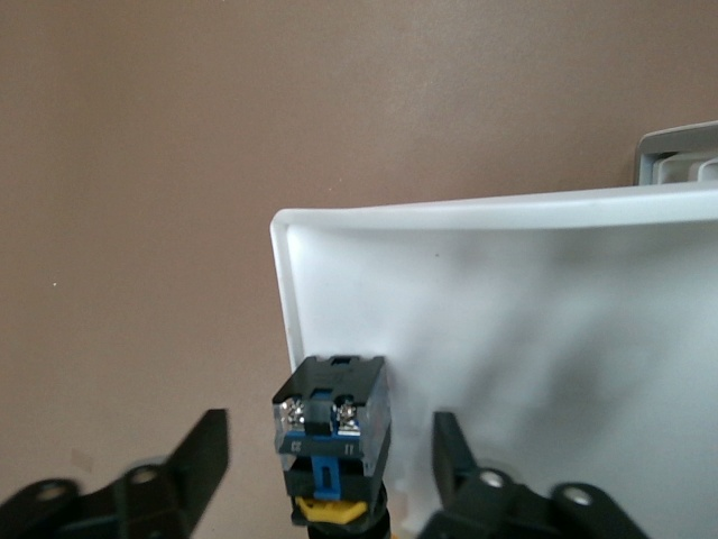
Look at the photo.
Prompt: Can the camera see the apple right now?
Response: no

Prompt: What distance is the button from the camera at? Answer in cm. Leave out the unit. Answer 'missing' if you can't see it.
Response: 13.0

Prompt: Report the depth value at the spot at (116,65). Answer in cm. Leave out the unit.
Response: 37.2

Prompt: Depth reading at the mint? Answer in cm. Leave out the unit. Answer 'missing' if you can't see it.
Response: missing

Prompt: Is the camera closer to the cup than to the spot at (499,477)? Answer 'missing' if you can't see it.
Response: missing

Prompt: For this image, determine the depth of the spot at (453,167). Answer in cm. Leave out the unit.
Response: 33.8

